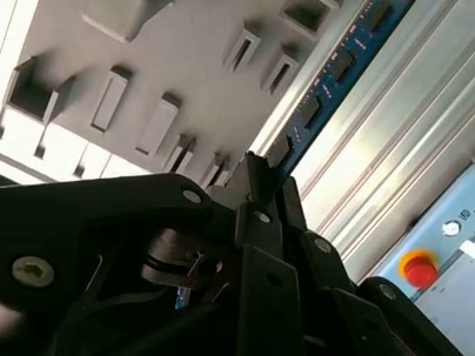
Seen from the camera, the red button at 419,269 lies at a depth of 43.8 centimetres.
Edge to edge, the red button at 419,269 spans 2.9 centimetres.
